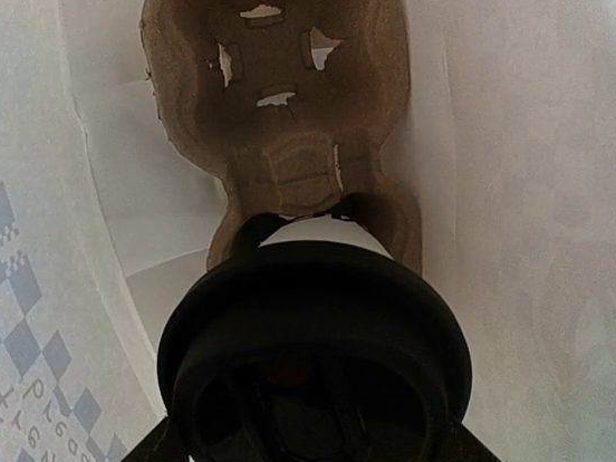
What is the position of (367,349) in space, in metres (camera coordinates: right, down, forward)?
(0.012, 0.023, 0.070)

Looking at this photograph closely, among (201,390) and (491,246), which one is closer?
(201,390)

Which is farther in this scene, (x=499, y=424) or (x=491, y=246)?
(x=499, y=424)

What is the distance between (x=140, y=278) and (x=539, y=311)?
21.5 centimetres

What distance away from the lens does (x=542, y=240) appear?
0.463 feet

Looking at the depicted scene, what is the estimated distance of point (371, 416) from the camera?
3.13 inches

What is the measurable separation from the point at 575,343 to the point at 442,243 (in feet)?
0.280

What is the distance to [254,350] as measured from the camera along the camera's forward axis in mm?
70

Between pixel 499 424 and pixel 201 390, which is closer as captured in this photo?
pixel 201 390

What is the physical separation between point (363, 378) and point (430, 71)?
0.141 metres

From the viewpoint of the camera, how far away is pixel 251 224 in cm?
16.7

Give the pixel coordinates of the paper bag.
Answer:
(18, 244)

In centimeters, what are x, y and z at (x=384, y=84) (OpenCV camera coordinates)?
(3.5, -6.7, 16.2)

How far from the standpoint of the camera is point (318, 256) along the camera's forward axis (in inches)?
3.31

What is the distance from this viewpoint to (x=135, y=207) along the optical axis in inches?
7.78

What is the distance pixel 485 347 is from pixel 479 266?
0.162ft

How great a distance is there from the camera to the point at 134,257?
20.2 cm

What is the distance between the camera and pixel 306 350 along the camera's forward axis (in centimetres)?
7.0
